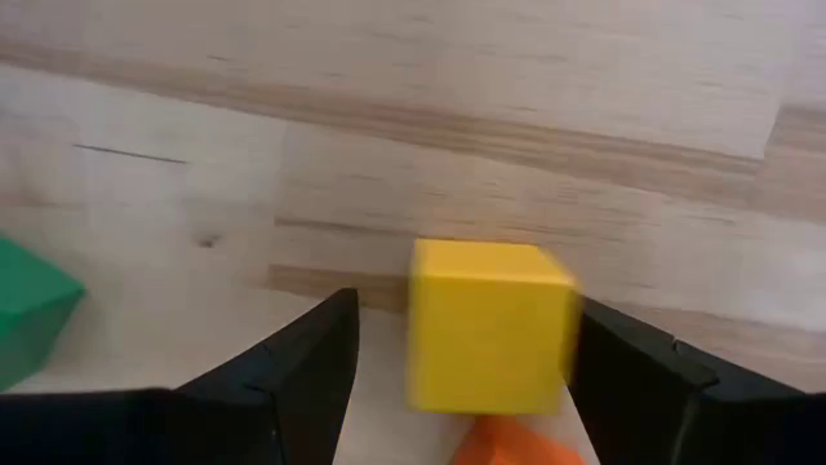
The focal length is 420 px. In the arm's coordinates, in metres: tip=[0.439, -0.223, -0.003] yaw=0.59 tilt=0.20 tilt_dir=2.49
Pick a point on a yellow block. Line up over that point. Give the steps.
Yellow block: at (494, 308)
Spot straight below the gripper: (461, 305)
Offset right in the image ~ 0.006 m
Offset up in the image ~ 0.008 m
Image right, in the arm's axes = (cos(yaw), sin(yaw)) = (cos(0.59), sin(0.59)) = (0.831, 0.556)
Image up, in the arm's axes = (-sin(yaw), cos(yaw)) = (-0.556, 0.831)
Move = offset right * image right + offset up * image up = 0.006 * (0.831, 0.556) + 0.008 * (-0.556, 0.831) = (0.001, 0.010) m
Goal = tip + move = (0.439, -0.223) + (0.001, 0.010) = (0.440, -0.213) m
Length of the move = sqrt(0.001**2 + 0.010**2) = 0.010 m
Lined up already (within 0.02 m)? 0.010 < 0.02, so yes
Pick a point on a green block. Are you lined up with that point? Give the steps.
Green block: at (41, 292)
Spot straight below the gripper: (461, 305)
Offset right in the image ~ -0.105 m
Offset up in the image ~ 0.004 m
Image right, in the arm's axes = (cos(yaw), sin(yaw)) = (cos(0.59), sin(0.59)) = (0.831, 0.556)
Image up, in the arm's axes = (-sin(yaw), cos(yaw)) = (-0.556, 0.831)
Move = offset right * image right + offset up * image up = -0.105 * (0.831, 0.556) + 0.004 * (-0.556, 0.831) = (-0.089, -0.055) m
Goal = tip + move = (0.439, -0.223) + (-0.089, -0.055) = (0.350, -0.278) m
Length of the move = sqrt((-0.089)**2 + (-0.055)**2) = 0.105 m
Lined up (within 0.02 m)? 0.105 >= 0.02, so no
